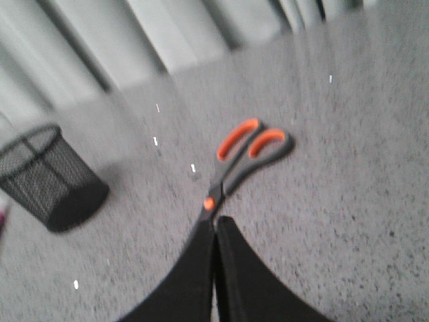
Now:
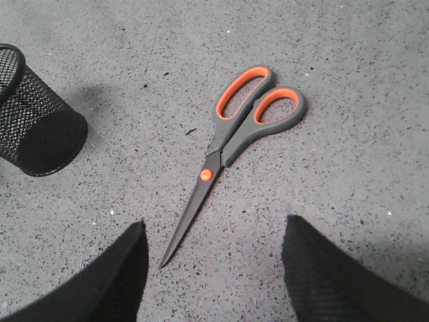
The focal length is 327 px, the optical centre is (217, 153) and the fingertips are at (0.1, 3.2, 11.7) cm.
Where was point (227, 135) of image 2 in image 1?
[226, 171]
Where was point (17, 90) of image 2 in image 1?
[50, 160]
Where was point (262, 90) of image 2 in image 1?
[254, 135]
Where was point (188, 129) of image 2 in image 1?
[194, 176]
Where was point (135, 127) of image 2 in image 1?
[149, 182]
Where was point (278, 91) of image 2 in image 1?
[267, 133]
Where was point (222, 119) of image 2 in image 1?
[222, 162]
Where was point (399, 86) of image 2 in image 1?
[370, 114]
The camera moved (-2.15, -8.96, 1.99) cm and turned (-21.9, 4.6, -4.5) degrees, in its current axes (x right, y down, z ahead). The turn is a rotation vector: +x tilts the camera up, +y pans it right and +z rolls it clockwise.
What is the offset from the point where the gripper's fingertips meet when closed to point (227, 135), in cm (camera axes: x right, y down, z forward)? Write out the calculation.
Same point in image 1: (226, 171)
Lens distortion: small
Corrected for the turn = (226, 171) rotated by (21.9, -4.6, 4.5) degrees = (203, 42)
Disparity in y = 42 - 135 = -93 px
Pixels from centre = 42 - 153 = -111 px
Depth = (focal length * move down - pixels from centre * move ahead) / disparity = (327 * (-8.96) - (-111) * 1.99) / (-93) = (-2929.92 - (-220.89)) / (-93) = -2709.03 / (-93) = 29.1 cm
Right of the camera = (x - centre x) * depth / focal length = (227 - 217) * 29.1 / 327 = 0.9 cm
Down from the camera = (y - centre y) * depth / focal length = (135 - 153) * 29.1 / 327 = -1.6 cm
Offset = (right, down, depth) - fingertips = (0.9, -1.6, 29.1) - (0.1, 3.2, 11.7) = (0.8, -4.8, 17.4) cm
If I closed now, would that point be between the fingertips? no
